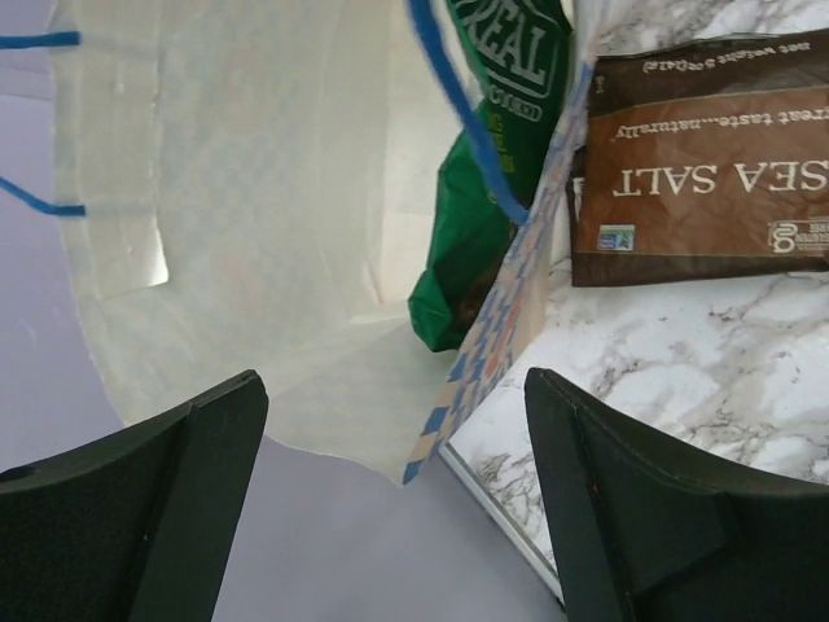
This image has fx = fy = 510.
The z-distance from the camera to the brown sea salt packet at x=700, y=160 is 32.7 cm.
